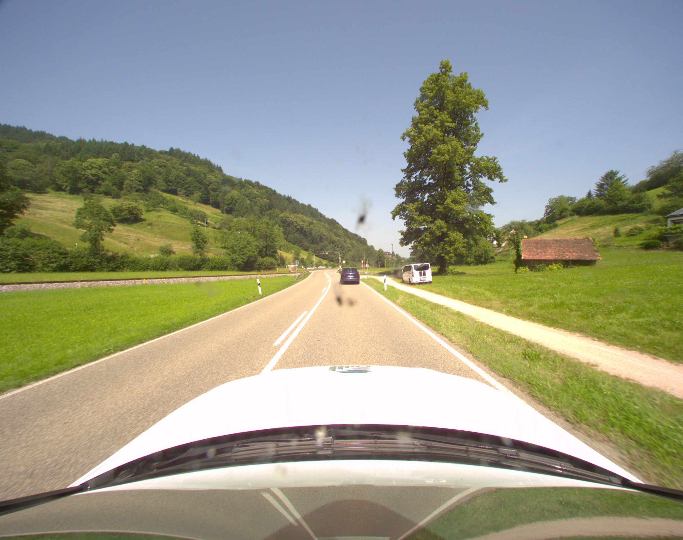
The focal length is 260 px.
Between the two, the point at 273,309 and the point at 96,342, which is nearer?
the point at 96,342

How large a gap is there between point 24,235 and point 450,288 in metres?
82.5

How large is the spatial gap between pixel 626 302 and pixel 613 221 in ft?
331

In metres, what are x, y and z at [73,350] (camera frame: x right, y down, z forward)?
(-6.23, 1.85, 5.84)

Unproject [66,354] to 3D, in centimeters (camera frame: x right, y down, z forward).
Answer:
(-580, 176, 530)

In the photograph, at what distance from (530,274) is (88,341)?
1118 inches

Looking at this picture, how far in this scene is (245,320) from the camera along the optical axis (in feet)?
26.7

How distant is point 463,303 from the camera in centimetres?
1141

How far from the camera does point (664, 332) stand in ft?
17.7

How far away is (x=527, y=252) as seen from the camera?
2849 cm

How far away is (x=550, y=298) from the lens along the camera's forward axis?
1015cm

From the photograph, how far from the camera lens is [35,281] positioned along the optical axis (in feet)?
84.7

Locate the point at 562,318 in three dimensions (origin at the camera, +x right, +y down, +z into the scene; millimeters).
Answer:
(6036, 1390, 7127)

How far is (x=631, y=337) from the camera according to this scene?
534 centimetres

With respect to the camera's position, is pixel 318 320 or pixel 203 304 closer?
pixel 318 320

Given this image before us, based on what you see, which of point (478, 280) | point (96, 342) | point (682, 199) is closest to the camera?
point (96, 342)

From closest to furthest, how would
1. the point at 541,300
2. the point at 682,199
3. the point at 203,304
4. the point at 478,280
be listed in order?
the point at 541,300, the point at 203,304, the point at 478,280, the point at 682,199

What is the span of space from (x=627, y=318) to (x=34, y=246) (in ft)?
245

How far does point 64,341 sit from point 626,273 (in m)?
28.3

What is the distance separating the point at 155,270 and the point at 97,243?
11.4 meters

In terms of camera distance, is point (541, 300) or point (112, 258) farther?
point (112, 258)

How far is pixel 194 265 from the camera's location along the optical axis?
220ft

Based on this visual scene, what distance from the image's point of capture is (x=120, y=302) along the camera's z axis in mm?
14815
